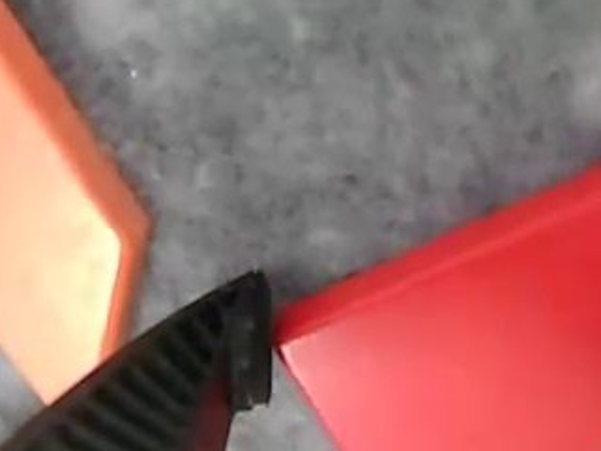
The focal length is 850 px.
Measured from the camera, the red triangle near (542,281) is 11.3 cm away.
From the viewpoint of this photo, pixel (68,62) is 11.1 cm away.
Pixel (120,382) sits 10.4 cm from the camera.
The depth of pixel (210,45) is 10.9 cm.
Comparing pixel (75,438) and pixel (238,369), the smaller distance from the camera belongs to pixel (75,438).
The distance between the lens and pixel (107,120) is 11.4 cm.
